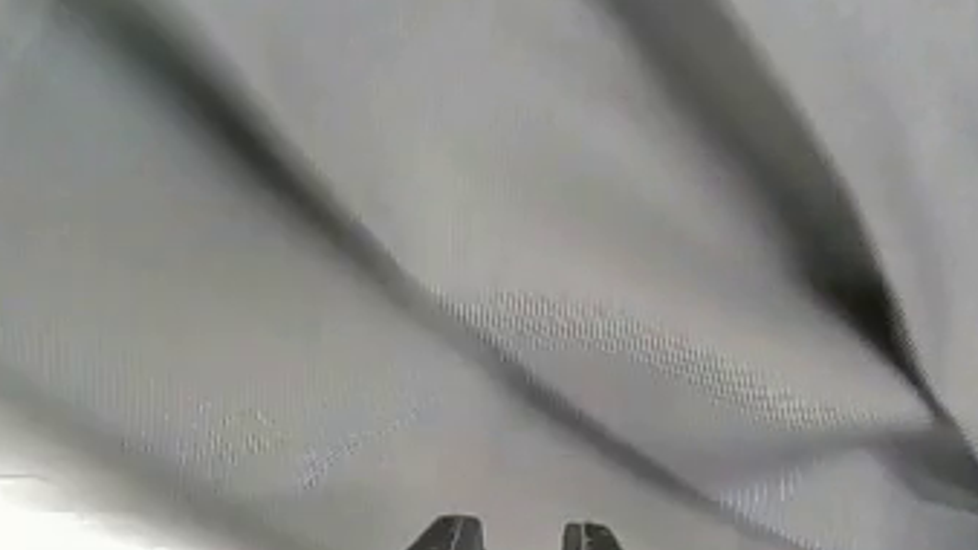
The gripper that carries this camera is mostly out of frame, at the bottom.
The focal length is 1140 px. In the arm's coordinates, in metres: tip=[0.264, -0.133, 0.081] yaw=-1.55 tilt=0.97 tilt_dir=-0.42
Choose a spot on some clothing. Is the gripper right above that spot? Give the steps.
Clothing: pixel (814, 149)
Spot straight below the gripper: (339, 497)
Error right in the image ≈ 0.078 m
Error up in the image ≈ 0.064 m
Image right, in the arm's axes = (cos(yaw), sin(yaw)) = (cos(-1.55), sin(-1.55)) = (0.021, -1.000)
Image up, in the arm's axes = (-sin(yaw), cos(yaw)) = (1.000, 0.021)
Move = error right × image right + error up × image up = 0.078 × (0.021, -1.000) + 0.064 × (1.000, 0.021) = (0.066, -0.077) m
New position = tip + move = (0.264, -0.133) + (0.066, -0.077) = (0.330, -0.210) m
Distance to move = √(0.066² + (-0.077)²) = 0.101 m
Lined up (within 0.02 m)? 0.101 ≥ 0.02, so no
